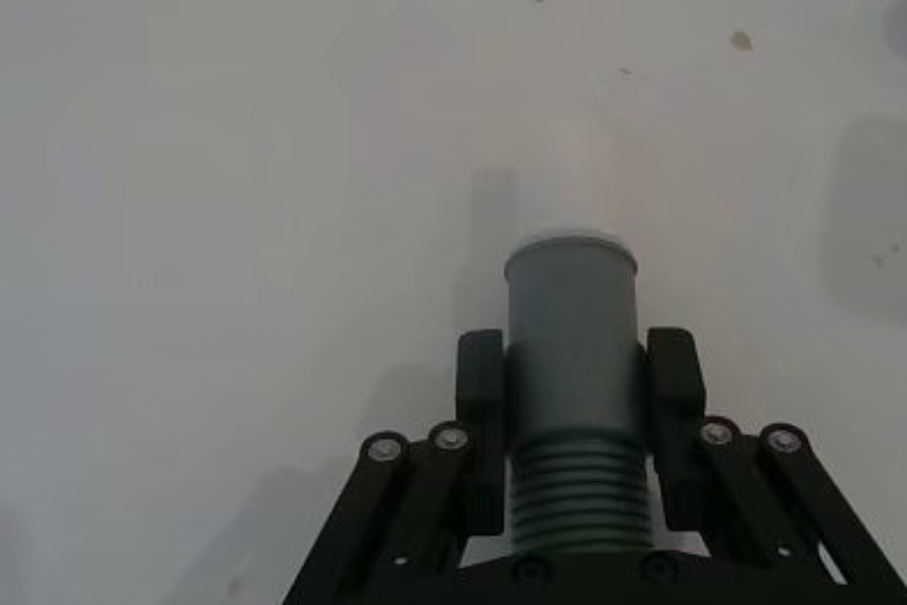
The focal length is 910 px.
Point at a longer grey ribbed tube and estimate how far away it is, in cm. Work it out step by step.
Location: (578, 495)
Endpoints: (513, 395), (639, 391)
Span in the image = √((639 − 513)² + (395 − 391)²) = 126 px
Physical span ≈ 2.2 cm
Distance = focal length × physical span / span in the image = 910 × 2.2 / 126 = 15.9 cm
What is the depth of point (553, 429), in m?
0.15
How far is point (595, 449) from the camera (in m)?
0.15
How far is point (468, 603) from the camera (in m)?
0.11
